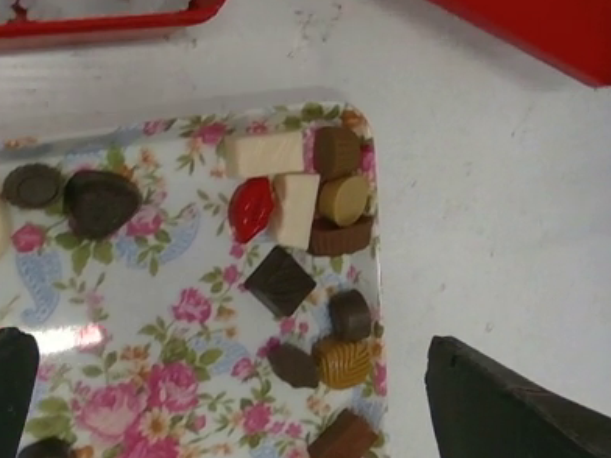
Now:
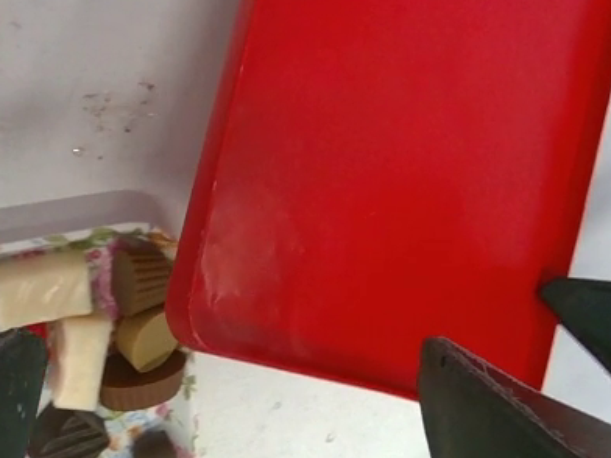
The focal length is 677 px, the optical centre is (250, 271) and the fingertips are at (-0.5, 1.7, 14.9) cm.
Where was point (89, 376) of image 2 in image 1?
[302, 220]
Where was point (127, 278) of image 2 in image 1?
[327, 150]
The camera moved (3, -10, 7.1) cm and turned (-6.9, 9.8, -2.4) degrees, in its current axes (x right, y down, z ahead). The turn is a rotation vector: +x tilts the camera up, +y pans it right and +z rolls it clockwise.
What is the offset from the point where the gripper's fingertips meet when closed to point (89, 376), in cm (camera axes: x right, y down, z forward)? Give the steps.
Match in image 1: (302, 220)
Lens distortion: small
Corrected for the turn = (302, 220) rotated by (6.9, -9.8, 2.4) degrees = (190, 136)
Disparity in y = 136 - 376 = -240 px
Pixels from centre = 136 - 271 = -135 px
Depth = (focal length * move down - pixels from centre * move ahead) / disparity = (677 * (-10) - (-135) * 7.1) / (-240) = (-6770 - (-958.5)) / (-240) = -5811.5 / (-240) = 24.2 cm
Right of the camera = (x - centre x) * depth / focal length = (89 - 250) * 24.2 / 677 = -5.8 cm
Down from the camera = (y - centre y) * depth / focal length = (376 - 271) * 24.2 / 677 = 3.8 cm
Offset = (right, down, depth) - fingertips = (-5.8, 3.8, 24.2) - (-0.5, 1.7, 14.9) = (-5.3, 2.1, 9.3) cm
Between the fingers? no
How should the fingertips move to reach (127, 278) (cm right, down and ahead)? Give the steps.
Match in image 1: (327, 150)
Lens distortion: small
Corrected for the turn = (327, 150) rotated by (6.9, -9.8, 2.4) degrees = (218, 65)
Disparity in y = 65 - 278 = -213 px
Pixels from centre = 65 - 271 = -206 px
Depth = (focal length * move down - pixels from centre * move ahead) / disparity = (677 * (-10) - (-206) * 7.1) / (-213) = (-6770 - (-1462.6)) / (-213) = -5307.4 / (-213) = 24.9 cm
Right of the camera = (x - centre x) * depth / focal length = (127 - 250) * 24.9 / 677 = -4.5 cm
Down from the camera = (y - centre y) * depth / focal length = (278 - 271) * 24.9 / 677 = 0.3 cm
Offset = (right, down, depth) - fingertips = (-4.5, 0.3, 24.9) - (-0.5, 1.7, 14.9) = (-4.0, -1.4, 10.0) cm
Between the fingers? no
